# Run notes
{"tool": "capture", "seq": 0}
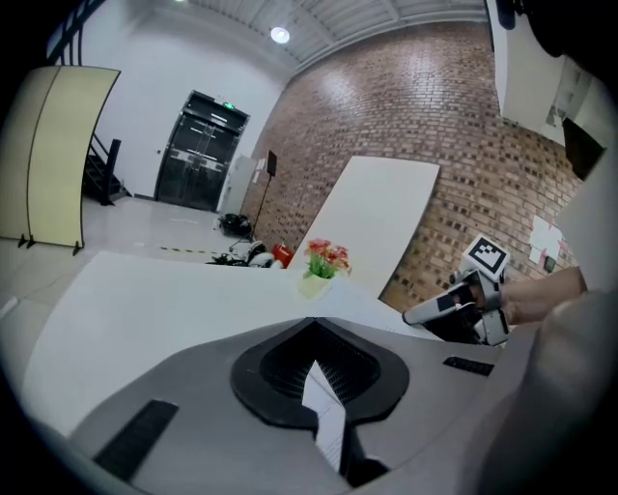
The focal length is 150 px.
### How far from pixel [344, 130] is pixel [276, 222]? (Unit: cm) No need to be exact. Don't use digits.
one hundred seventy-one centimetres

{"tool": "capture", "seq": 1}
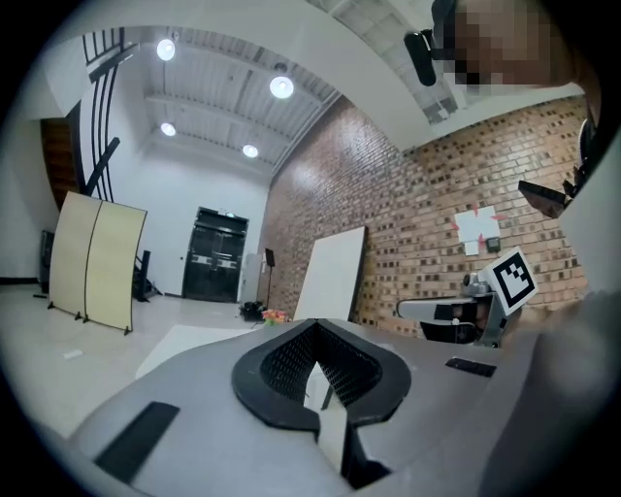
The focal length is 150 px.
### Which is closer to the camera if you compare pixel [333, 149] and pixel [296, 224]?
pixel [333, 149]

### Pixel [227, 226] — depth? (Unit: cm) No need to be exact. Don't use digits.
five hundred ten centimetres

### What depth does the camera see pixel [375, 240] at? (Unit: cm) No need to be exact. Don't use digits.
one hundred forty-two centimetres

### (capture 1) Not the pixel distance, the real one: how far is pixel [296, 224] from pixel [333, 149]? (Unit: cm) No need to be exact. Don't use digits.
one hundred sixty-three centimetres

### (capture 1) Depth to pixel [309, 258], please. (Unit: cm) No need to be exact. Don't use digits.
two hundred thirty-six centimetres

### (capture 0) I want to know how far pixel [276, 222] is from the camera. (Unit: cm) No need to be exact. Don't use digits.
two hundred thirty-eight centimetres

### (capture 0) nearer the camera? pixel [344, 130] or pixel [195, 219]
pixel [344, 130]

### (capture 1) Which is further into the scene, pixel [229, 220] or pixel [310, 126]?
pixel [229, 220]

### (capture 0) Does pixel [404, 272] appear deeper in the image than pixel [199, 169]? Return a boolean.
false

